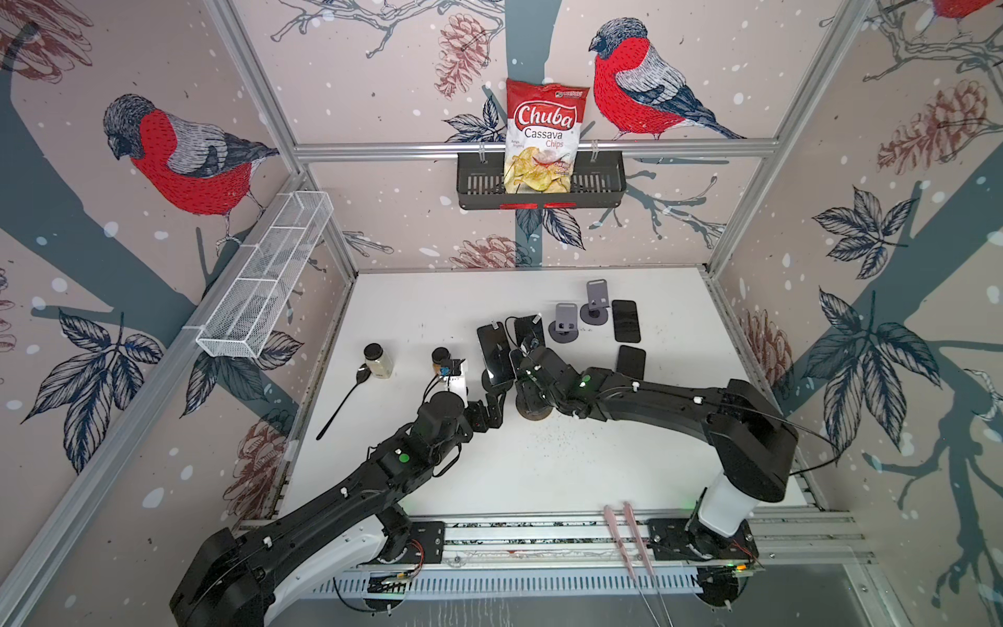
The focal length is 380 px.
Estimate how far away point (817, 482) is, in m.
0.862
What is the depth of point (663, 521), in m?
0.764
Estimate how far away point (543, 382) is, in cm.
67.9
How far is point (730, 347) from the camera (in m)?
1.050
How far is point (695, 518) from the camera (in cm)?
65.4
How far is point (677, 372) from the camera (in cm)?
100.0
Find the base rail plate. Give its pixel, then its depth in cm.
(644, 552), 71.5 cm
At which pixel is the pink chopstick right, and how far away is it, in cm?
(628, 512), 79.5 cm
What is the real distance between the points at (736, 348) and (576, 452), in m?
0.562
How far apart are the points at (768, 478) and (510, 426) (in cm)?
55.3
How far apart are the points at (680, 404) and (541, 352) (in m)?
0.246
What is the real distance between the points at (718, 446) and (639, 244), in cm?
86.0
